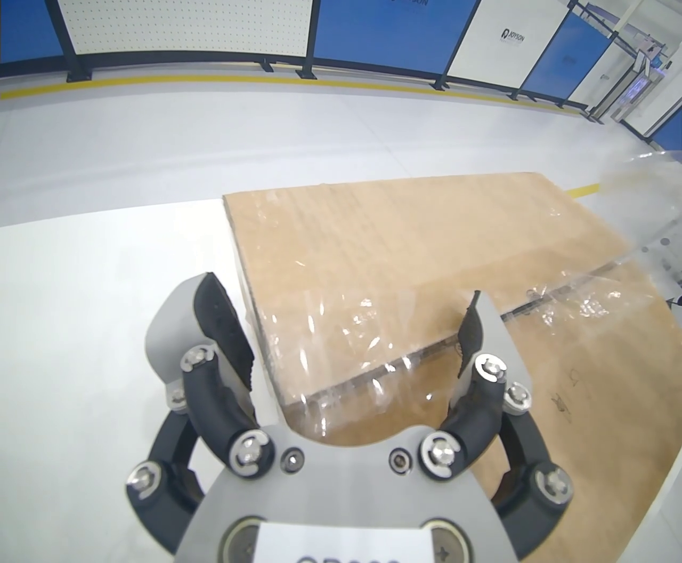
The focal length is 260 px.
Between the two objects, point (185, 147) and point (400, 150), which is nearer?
point (185, 147)

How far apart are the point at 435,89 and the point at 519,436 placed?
3282 millimetres

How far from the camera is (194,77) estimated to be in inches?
62.93

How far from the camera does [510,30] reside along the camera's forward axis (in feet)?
7.716

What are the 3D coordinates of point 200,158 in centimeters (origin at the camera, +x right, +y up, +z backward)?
(-73.9, 61.4, -123.6)

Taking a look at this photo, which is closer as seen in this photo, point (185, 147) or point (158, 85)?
point (185, 147)

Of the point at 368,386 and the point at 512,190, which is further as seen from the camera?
the point at 512,190

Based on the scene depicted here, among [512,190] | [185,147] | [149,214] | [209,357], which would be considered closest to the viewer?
[209,357]

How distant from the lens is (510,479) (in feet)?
0.218

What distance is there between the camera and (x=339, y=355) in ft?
0.316

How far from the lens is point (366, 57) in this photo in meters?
2.097

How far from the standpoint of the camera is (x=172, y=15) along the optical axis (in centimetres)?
135.5

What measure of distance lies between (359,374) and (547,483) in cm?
6.2

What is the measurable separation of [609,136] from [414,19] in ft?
13.732

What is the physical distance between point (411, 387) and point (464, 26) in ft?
10.996

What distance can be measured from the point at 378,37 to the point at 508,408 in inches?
111.06

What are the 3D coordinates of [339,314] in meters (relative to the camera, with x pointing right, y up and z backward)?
(-0.004, -0.014, -0.106)

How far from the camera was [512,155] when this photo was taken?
2.138 m

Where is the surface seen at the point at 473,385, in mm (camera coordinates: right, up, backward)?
(38, -32, -76)

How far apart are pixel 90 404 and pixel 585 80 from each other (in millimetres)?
5711

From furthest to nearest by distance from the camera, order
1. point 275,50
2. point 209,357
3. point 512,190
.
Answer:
1. point 275,50
2. point 512,190
3. point 209,357

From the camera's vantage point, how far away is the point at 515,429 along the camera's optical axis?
7.1 centimetres

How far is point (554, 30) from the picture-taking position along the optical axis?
2.497m
